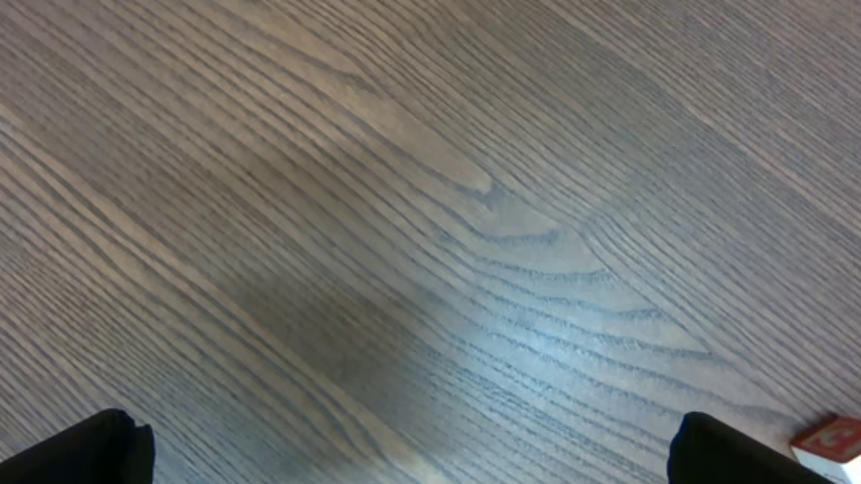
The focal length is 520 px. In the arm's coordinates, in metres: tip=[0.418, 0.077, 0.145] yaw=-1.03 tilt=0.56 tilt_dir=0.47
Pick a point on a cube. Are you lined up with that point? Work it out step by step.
Cube: pixel (852, 447)
Spot straight below the gripper: (375, 360)
Gap right in the image ≈ 0.207 m
Gap up in the image ≈ -0.034 m
Image right, in the arm's axes = (cos(yaw), sin(yaw)) = (cos(-1.03), sin(-1.03)) = (0.515, -0.857)
Image up, in the arm's axes = (-sin(yaw), cos(yaw)) = (0.857, 0.515)
Move = gap right × image right + gap up × image up = 0.207 × (0.515, -0.857) + (-0.034) × (0.857, 0.515) = (0.077, -0.195) m
New position = tip + move = (0.418, 0.077) + (0.077, -0.195) = (0.495, -0.118) m
Distance to move = √(0.077² + (-0.195)²) = 0.210 m
Lined up (within 0.02 m)? 0.210 ≥ 0.02, so no
